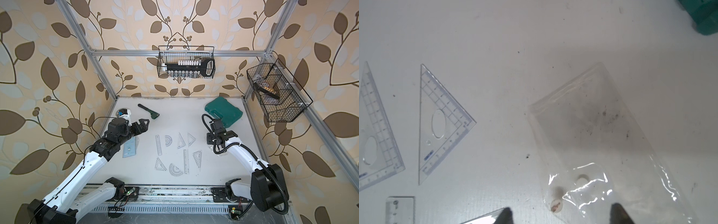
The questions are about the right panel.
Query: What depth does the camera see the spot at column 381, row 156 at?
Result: From the viewpoint of this photo, the spot at column 381, row 156 is 8.3 inches away.
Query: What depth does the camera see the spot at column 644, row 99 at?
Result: From the viewpoint of this photo, the spot at column 644, row 99 is 6.9 inches away.
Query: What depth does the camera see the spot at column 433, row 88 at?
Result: From the viewpoint of this photo, the spot at column 433, row 88 is 8.2 inches away.
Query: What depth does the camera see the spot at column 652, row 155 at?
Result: From the viewpoint of this photo, the spot at column 652, row 155 is 6.7 inches away.
